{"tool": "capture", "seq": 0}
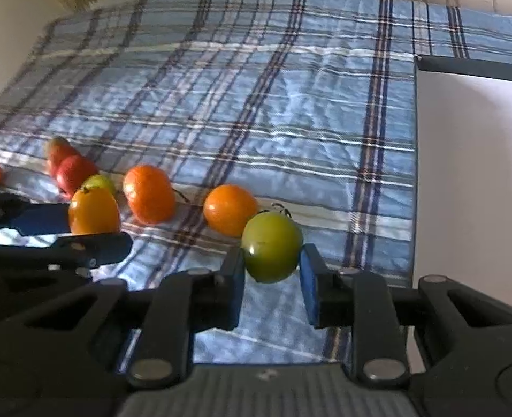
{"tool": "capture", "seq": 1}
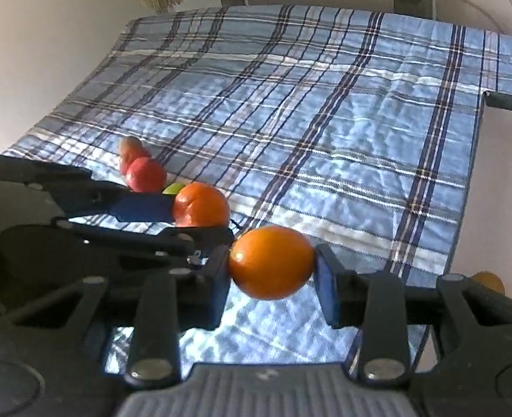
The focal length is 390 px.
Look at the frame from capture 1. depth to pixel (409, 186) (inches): 11.0
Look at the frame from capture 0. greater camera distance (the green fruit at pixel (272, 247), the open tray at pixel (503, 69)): open tray
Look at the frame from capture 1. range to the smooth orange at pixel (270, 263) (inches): 5.0
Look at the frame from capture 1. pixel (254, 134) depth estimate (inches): 14.3
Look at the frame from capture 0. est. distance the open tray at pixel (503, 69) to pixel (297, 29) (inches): 9.6
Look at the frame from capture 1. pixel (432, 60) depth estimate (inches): 15.5
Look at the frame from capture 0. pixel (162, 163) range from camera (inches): 12.0
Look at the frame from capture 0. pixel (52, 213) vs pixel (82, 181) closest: pixel (52, 213)
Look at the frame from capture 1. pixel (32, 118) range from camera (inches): 24.1
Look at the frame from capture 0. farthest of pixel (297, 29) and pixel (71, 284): pixel (297, 29)
